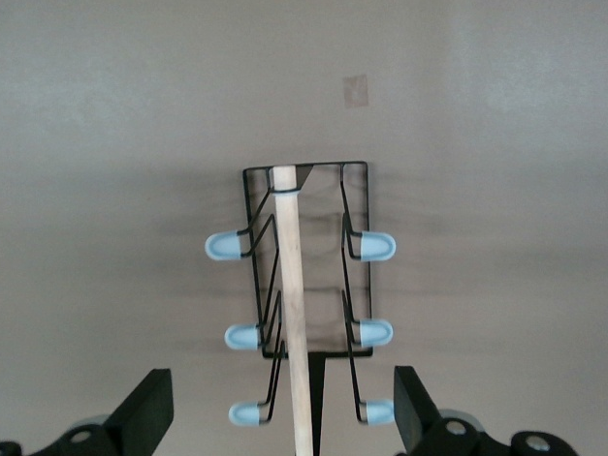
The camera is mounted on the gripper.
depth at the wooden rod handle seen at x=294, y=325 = 0.261 m
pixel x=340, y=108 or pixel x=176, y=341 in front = pixel x=340, y=108
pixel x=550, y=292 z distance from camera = 0.410 m
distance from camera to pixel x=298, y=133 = 0.389 m
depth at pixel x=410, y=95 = 0.371 m
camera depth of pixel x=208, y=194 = 0.413 m
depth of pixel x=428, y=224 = 0.402 m
